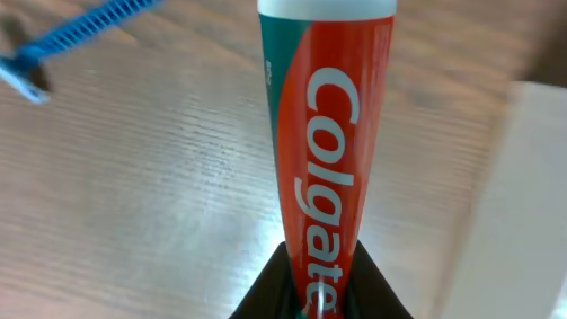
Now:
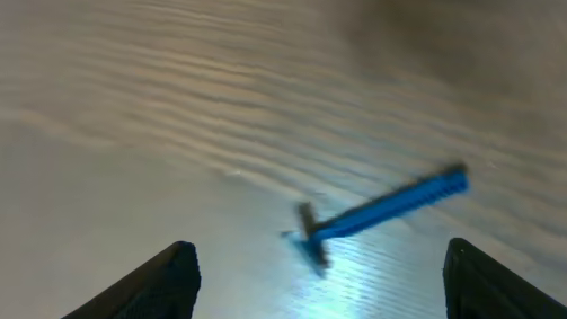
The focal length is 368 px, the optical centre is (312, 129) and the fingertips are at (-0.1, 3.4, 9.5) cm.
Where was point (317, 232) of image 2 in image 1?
[26, 51]
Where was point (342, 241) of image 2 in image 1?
[61, 61]
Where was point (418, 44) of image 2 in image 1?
out of view
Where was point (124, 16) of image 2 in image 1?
out of view
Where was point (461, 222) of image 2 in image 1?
[187, 30]
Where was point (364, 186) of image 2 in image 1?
out of view
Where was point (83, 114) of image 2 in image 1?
out of view
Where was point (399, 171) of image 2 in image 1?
out of view
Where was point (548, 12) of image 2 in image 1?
out of view
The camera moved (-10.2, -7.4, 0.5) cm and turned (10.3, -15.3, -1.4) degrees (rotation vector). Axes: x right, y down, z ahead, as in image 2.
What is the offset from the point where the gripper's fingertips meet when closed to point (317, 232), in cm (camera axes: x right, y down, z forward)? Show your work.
Same point in image 1: (26, 51)
Lens distortion: small
Corrected for the turn = (26, 51) rotated by (-10.3, 15.3, 1.4) degrees = (164, 120)
Disparity in x = 164 - 317 = -153 px
Pixels from centre = 164 - 312 = -148 px
Depth = (focal length · move right - pixels from centre · move ahead) / disparity = (368 · (-10.2) - (-148) · 0.5) / (-153) = (-3753.6 - (-74)) / (-153) = -3679.6 / (-153) = 24.0 cm
Right of the camera = (x - centre x) · depth / focal length = (317 - 312) · 24.0 / 368 = 0.3 cm
Down from the camera = (y - centre y) · depth / focal length = (232 - 129) · 24.0 / 368 = 6.7 cm
From the fingertips = (right, down, depth) - fingertips = (0.3, 6.7, 24.0) - (-0.1, 3.4, 9.5) = (0.4, 3.3, 14.5) cm
Between the fingers? no
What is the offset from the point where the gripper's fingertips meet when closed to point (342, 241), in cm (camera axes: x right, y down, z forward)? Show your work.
Same point in image 1: (61, 61)
Lens distortion: small
Corrected for the turn = (61, 61) rotated by (-10.3, 15.3, 1.4) degrees = (189, 128)
Disparity in x = 189 - 342 = -153 px
Pixels from centre = 189 - 312 = -123 px
Depth = (focal length · move right - pixels from centre · move ahead) / disparity = (368 · (-10.2) - (-123) · 0.5) / (-153) = (-3753.6 - (-61.5)) / (-153) = -3692.1 / (-153) = 24.1 cm
Right of the camera = (x - centre x) · depth / focal length = (342 - 312) · 24.1 / 368 = 2.0 cm
Down from the camera = (y - centre y) · depth / focal length = (241 - 129) · 24.1 / 368 = 7.3 cm
From the fingertips = (right, down, depth) - fingertips = (2.0, 7.3, 24.1) - (-0.1, 3.4, 9.5) = (2.1, 3.9, 14.6) cm
Between the fingers? no
